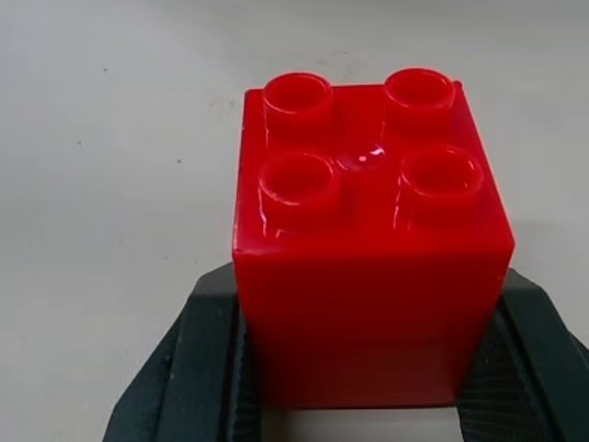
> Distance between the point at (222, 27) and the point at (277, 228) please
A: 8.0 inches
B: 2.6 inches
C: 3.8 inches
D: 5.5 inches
C: 3.8 inches
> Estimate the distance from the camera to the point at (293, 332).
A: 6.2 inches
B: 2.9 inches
B: 2.9 inches
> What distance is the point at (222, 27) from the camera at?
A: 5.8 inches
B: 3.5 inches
A: 5.8 inches
